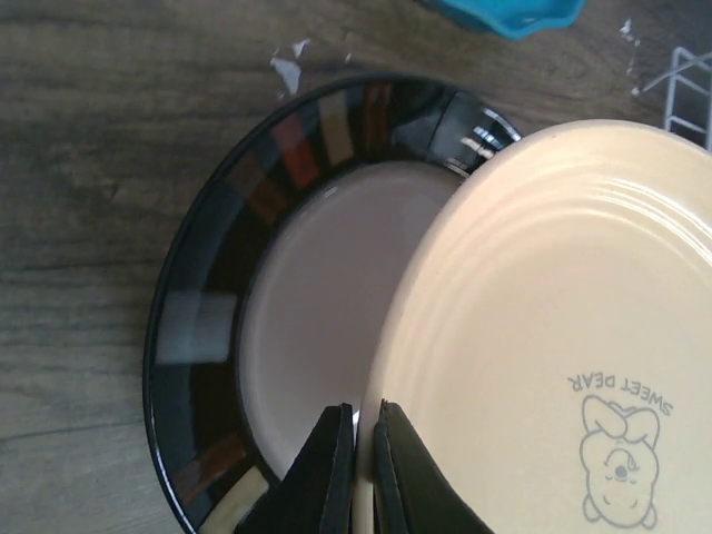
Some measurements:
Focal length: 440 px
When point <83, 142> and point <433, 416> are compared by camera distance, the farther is point <83, 142>.
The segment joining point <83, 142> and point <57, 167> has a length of 0.5 inches.
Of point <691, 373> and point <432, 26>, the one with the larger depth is point <432, 26>.
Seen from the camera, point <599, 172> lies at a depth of 5.4 inches.
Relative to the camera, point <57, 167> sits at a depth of 6.0 inches.
